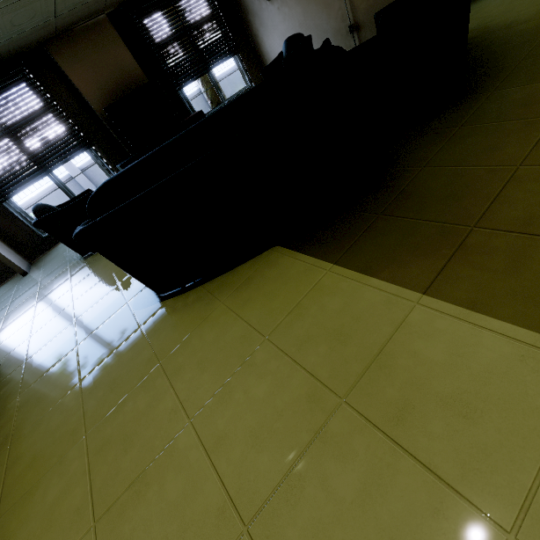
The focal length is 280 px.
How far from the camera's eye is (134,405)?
1.52 metres

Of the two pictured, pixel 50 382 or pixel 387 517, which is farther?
pixel 50 382

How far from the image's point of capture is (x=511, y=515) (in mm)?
672

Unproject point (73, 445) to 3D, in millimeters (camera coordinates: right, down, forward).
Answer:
(-1048, 936, 1525)

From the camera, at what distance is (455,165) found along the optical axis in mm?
1688

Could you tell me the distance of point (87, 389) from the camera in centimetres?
183

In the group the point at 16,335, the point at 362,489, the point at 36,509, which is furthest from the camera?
the point at 16,335

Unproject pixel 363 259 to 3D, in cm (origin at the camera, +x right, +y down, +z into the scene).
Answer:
(50, -5, 149)

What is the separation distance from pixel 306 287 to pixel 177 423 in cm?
91

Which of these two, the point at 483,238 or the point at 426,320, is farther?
the point at 483,238

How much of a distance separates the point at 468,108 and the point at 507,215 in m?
1.35

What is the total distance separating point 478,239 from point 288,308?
3.07 ft

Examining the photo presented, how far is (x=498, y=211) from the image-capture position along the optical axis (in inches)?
51.4

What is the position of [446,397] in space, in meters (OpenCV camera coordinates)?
(0.56, 0.40, 0.90)

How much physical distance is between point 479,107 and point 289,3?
5.93m

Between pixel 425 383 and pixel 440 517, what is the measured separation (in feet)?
1.14

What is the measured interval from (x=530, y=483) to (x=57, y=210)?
467 cm

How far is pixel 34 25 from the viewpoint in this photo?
433 centimetres

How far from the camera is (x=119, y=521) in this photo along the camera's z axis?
111cm

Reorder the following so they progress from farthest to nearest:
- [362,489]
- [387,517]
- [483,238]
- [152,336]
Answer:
[152,336], [483,238], [362,489], [387,517]

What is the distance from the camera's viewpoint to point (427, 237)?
1.39 m

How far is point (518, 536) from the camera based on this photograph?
2.13 ft

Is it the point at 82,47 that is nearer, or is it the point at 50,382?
the point at 50,382
